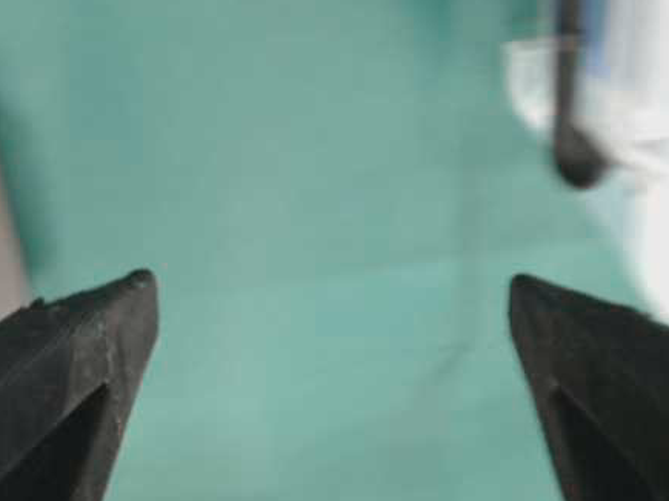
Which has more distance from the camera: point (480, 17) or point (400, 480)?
point (400, 480)

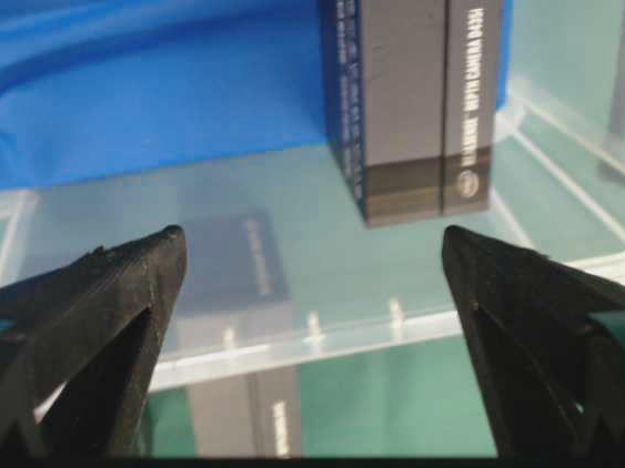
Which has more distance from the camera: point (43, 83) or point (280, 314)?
point (43, 83)

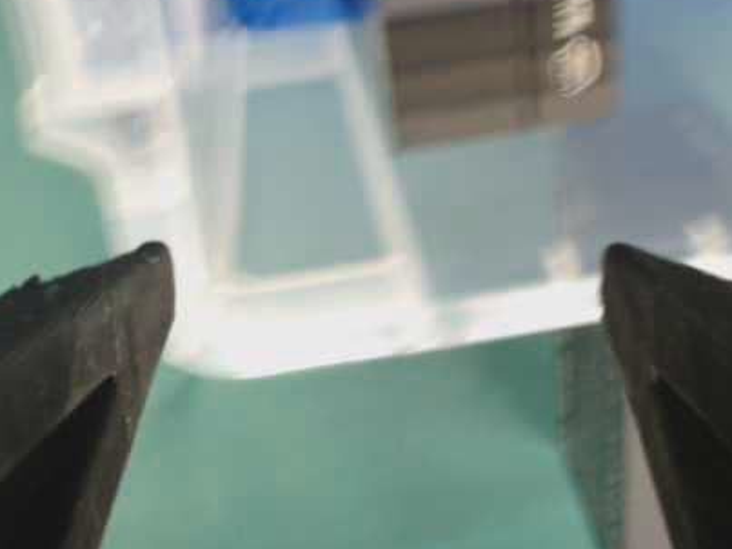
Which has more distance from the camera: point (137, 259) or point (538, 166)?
point (538, 166)

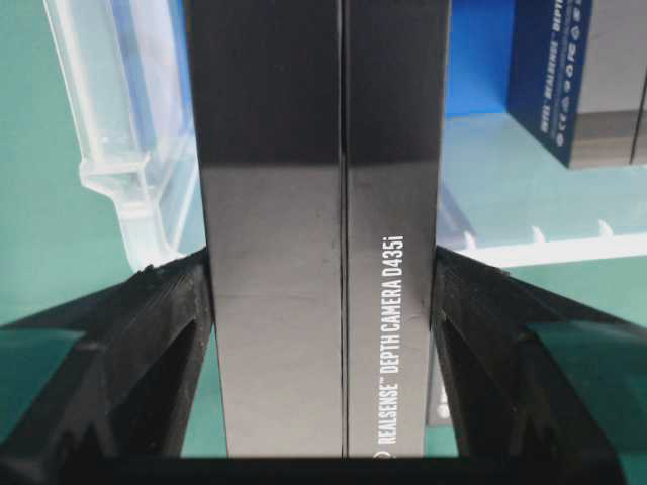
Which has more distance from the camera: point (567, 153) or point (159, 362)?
point (567, 153)

